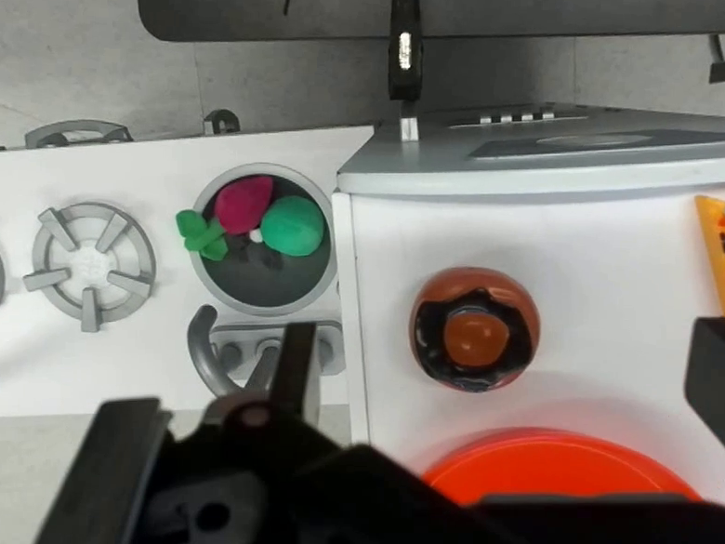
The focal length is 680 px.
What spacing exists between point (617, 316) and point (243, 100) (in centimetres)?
92.7

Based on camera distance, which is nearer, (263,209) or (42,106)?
(263,209)

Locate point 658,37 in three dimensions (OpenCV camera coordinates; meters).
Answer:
(0.464, -0.367, 1.055)

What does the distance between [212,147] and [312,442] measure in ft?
2.099

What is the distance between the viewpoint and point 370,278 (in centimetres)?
32.8

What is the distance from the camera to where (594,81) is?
1.073 metres

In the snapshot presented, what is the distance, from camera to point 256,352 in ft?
2.436

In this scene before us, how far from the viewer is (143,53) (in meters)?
1.133

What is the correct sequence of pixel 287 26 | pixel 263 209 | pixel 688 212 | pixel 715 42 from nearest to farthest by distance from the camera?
1. pixel 688 212
2. pixel 287 26
3. pixel 263 209
4. pixel 715 42

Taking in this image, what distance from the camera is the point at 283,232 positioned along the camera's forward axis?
0.733 m

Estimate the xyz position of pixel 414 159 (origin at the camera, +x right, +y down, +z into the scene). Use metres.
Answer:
(0.026, -0.056, 0.336)

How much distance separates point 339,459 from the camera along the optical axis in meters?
0.095

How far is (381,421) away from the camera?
1.134 feet

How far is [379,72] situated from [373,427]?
86.5 cm

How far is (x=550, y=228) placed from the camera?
1.032ft

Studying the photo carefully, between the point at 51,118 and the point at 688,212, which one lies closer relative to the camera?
the point at 688,212

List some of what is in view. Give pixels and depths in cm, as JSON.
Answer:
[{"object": "donut toy", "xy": [475, 329], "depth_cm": 30.6}, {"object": "sink", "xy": [269, 286], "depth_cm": 76.1}, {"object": "plate", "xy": [560, 473], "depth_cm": 33.7}]

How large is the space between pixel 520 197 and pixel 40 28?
108.7cm
